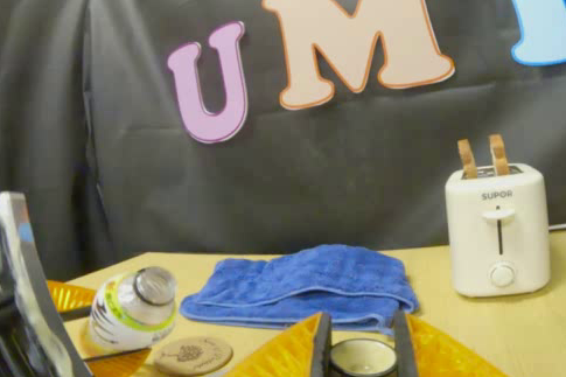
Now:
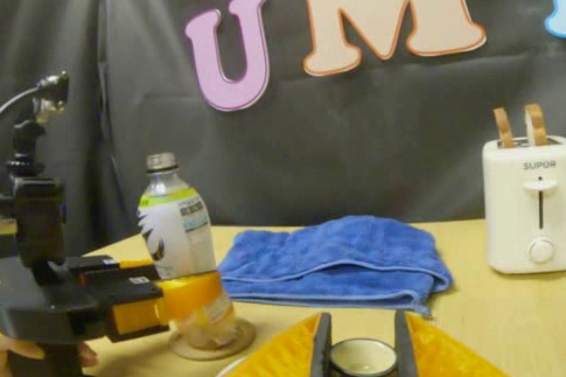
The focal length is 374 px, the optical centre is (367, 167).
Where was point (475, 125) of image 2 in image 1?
[444, 155]
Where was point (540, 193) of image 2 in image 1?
[499, 221]
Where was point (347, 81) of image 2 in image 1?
[321, 114]
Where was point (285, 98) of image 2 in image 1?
[262, 131]
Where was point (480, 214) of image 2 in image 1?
[445, 241]
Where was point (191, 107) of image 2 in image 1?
[174, 139]
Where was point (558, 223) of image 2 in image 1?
[518, 249]
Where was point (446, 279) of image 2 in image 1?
[411, 303]
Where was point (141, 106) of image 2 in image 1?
[126, 137]
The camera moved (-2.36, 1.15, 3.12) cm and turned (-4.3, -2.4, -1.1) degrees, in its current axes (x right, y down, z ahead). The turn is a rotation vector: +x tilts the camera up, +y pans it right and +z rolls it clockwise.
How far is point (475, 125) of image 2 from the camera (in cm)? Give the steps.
Same point in image 1: (444, 155)
Lens distortion: too large to triangulate
Depth ~ 76.8 cm
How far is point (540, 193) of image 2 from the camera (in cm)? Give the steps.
Same point in image 1: (499, 221)
Lens distortion: too large to triangulate
Depth ~ 41.2 cm
